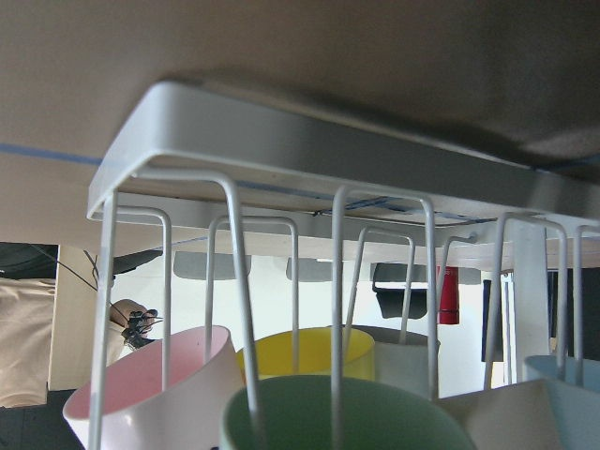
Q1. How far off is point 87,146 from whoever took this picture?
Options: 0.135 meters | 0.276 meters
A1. 0.135 meters

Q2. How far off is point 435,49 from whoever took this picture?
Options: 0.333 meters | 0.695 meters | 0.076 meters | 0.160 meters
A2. 0.076 meters

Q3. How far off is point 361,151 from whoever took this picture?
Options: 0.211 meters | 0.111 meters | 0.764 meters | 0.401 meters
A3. 0.111 meters

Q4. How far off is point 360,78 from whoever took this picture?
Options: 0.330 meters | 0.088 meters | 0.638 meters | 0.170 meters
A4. 0.088 meters

